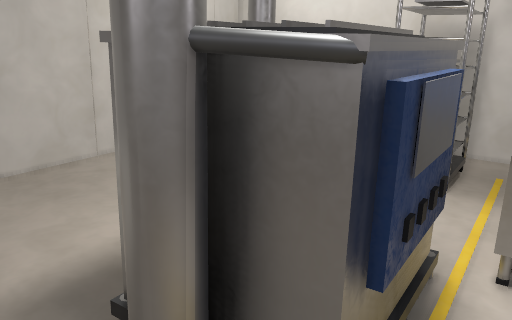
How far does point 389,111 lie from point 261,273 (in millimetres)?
636

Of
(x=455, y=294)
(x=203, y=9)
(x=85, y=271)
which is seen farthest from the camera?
(x=85, y=271)

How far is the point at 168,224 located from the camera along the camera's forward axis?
1227mm

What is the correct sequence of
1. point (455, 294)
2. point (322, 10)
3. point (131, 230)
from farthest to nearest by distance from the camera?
point (322, 10) → point (455, 294) → point (131, 230)

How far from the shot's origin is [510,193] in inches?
84.14

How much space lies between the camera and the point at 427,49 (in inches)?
59.08

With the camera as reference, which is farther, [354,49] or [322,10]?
[322,10]

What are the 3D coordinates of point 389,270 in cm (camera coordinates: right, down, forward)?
(42.2, 34.9, 138.2)

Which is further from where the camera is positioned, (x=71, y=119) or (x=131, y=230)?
(x=71, y=119)

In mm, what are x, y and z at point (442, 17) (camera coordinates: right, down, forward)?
(2011, -1536, 4715)

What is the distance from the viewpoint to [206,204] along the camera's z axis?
1.323 m

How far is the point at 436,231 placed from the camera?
2919 millimetres

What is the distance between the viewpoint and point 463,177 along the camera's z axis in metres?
4.136

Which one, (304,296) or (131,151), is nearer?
(131,151)

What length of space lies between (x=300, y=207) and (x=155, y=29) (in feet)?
2.040

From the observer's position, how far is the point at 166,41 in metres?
1.100

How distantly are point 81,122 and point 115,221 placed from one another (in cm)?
179.2

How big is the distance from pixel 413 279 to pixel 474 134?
3281 mm

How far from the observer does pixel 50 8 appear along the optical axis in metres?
3.902

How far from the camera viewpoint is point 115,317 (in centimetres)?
193.9

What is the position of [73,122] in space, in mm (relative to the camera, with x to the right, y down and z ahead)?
(-1787, -367, 4281)

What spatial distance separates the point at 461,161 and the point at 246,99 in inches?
137.47

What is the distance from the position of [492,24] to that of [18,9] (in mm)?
4487
